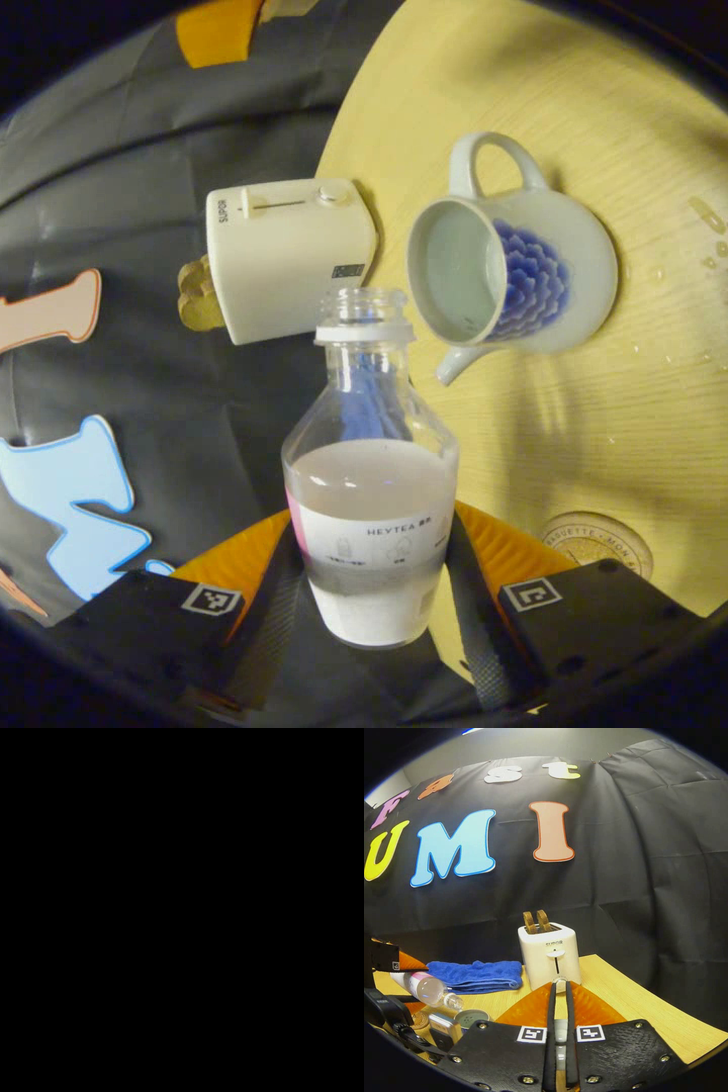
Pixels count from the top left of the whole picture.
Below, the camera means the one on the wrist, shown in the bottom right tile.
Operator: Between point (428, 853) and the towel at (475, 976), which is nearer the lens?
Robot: towel at (475, 976)
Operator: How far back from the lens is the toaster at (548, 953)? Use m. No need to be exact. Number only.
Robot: 0.31
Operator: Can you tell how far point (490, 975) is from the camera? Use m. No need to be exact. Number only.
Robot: 0.40
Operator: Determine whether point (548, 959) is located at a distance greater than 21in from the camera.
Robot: No
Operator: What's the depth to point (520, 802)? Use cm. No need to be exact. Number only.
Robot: 54
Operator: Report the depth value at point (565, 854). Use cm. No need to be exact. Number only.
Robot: 57
